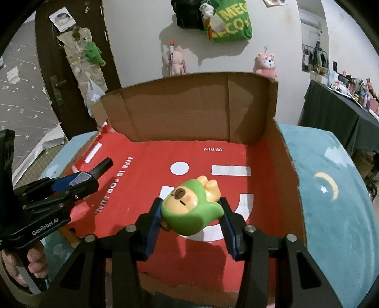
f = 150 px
### Let me know the depth of the green-hooded capybara figurine at pixel [192, 208]. Reply in plain English.
Around 9.1 cm.

### At what distance from the camera does the black cap at pixel [102, 167] appear? Reply in plain English.
Looks like 18.2 cm.

### What distance separates the point at [212, 266] from the camera? Reply in plain English.
Estimated at 13.3 cm.

### Give me the depth of the open cardboard box at pixel [287, 171]. Reply in plain English.
13.5 cm from the camera.

### Determine whether the point at [229, 68] is positioned at a distance of less than 39 cm from the camera. Return a boolean.
false

### Which of the point at [107, 76] and the point at [133, 184] is at the greater distance from the camera? Reply in plain English.
The farther one is the point at [107, 76].

### distance from camera to the point at [207, 53]? Reply in plain English.
Looks like 90.7 cm.

### which one is more distant the point at [307, 199] or the point at [287, 223]
Reply in plain English.
My answer is the point at [307, 199].

